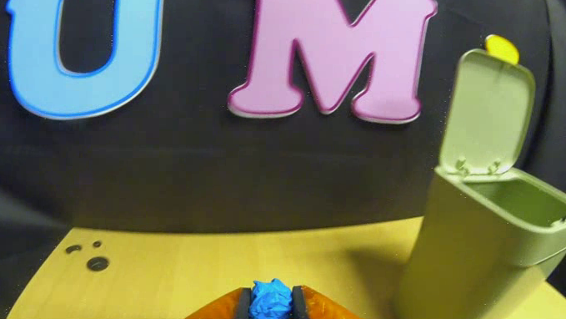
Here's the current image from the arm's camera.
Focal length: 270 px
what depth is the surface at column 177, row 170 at 44.1 cm
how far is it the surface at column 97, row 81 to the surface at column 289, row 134 33.1 cm
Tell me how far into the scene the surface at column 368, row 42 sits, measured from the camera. 37.9 cm
